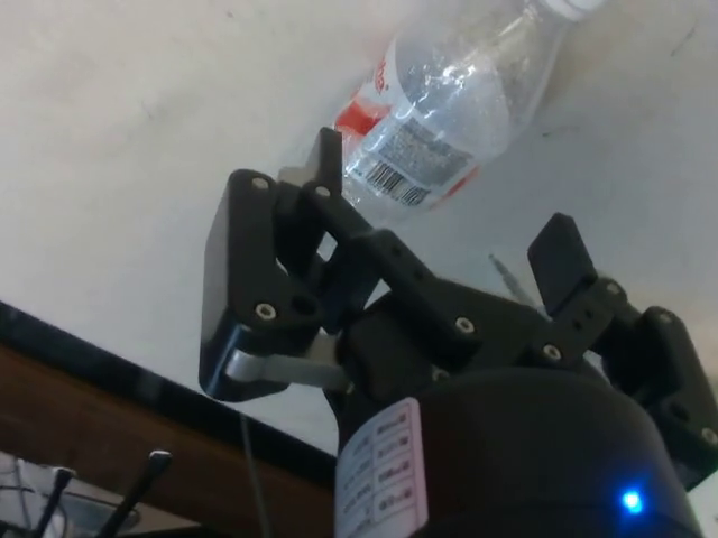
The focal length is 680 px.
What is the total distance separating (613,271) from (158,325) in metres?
0.360

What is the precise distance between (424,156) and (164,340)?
15.19 inches

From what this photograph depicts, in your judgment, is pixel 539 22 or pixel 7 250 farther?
pixel 7 250

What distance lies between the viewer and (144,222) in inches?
17.97

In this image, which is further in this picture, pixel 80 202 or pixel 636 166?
pixel 80 202

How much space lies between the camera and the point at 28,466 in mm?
1124

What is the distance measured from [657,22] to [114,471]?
1.027 metres

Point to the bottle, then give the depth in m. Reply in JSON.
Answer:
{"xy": [456, 108], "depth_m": 0.263}

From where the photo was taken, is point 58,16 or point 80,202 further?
point 80,202

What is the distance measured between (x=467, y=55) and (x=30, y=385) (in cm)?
75.0

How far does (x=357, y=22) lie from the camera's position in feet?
1.012

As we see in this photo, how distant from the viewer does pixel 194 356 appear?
2.014 ft

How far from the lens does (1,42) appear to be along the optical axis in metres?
0.346

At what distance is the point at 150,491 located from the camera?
1155 millimetres

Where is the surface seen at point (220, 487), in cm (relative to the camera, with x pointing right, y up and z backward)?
(-22.2, -32.5, -108.4)

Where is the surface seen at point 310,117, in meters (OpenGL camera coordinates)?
(-0.027, 0.086, -0.358)

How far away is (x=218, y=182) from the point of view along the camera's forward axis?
41.2cm

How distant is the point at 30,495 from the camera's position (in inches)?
49.19
